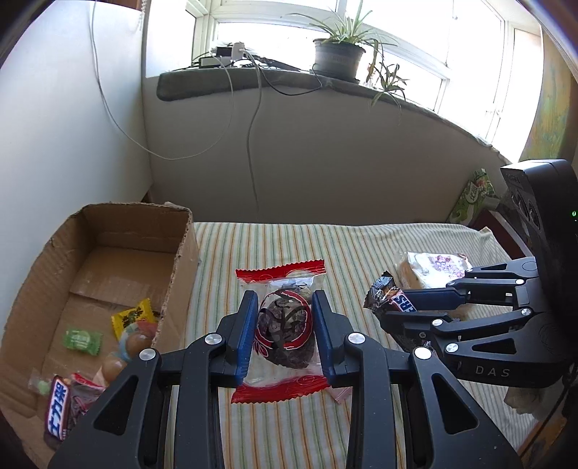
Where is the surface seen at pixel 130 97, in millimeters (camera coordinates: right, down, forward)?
(-352, -324, 334)

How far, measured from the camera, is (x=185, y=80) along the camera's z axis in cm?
38.7

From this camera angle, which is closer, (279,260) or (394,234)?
(279,260)

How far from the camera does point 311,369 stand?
9.5 centimetres

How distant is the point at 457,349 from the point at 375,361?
59 mm

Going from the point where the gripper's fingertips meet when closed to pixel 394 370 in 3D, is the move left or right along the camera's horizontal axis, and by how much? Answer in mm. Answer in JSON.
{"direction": "right", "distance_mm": 39}

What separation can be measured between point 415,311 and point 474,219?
0.900m

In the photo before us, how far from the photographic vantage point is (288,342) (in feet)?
0.309

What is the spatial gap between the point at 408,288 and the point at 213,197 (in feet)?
1.817

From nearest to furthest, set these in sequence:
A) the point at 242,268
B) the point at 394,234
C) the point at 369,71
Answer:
the point at 242,268 → the point at 394,234 → the point at 369,71

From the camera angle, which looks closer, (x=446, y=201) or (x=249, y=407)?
(x=249, y=407)

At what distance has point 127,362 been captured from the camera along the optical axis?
0.404 ft

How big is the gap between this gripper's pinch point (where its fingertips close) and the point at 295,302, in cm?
2.2

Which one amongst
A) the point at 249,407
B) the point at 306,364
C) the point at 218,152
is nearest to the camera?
the point at 306,364

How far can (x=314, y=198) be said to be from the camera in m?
0.656

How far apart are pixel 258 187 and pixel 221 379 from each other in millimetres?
581

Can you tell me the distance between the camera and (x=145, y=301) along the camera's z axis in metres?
0.165

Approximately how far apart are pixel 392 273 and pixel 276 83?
46.8 centimetres

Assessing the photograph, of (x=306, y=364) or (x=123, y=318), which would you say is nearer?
(x=306, y=364)

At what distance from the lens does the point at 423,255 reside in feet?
0.763

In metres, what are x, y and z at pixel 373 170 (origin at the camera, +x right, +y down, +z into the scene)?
(0.268, -0.212, 0.614)

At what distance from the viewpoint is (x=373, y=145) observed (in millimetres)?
560

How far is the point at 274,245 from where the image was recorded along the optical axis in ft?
0.847

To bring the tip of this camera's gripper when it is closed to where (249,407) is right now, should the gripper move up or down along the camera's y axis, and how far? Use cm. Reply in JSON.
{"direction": "down", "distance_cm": 9.1}

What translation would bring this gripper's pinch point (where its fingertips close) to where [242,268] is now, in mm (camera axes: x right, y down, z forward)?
(-43, -5, 97)

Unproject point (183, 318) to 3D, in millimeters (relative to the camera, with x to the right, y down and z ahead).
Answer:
(-86, 66, 166)

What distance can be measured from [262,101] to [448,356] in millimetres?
555
